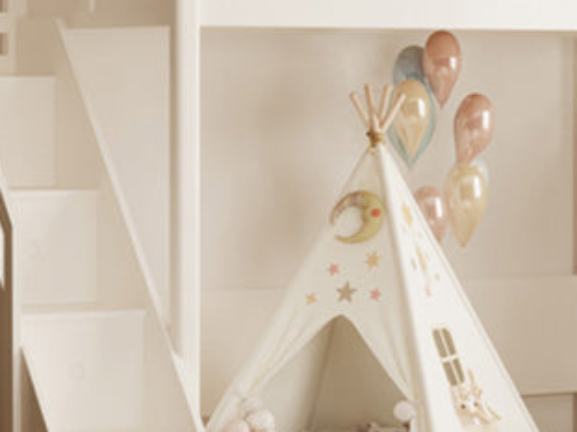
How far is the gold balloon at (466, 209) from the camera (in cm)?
609.8
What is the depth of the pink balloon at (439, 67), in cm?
607.4
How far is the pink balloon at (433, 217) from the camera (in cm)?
597.7
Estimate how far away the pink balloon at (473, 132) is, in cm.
614.1
